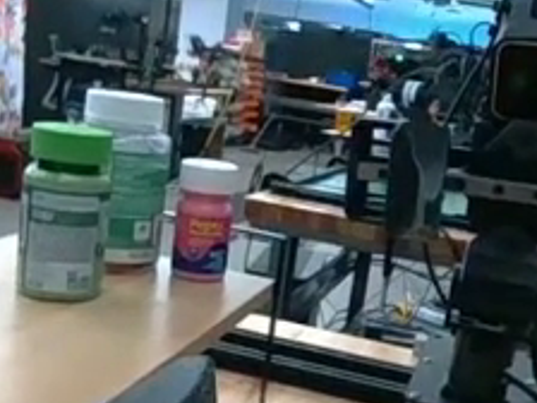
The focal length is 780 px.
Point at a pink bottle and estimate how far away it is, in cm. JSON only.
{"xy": [209, 176], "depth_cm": 51.0}
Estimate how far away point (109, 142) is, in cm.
44.1
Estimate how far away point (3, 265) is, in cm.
49.3
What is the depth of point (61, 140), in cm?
42.3
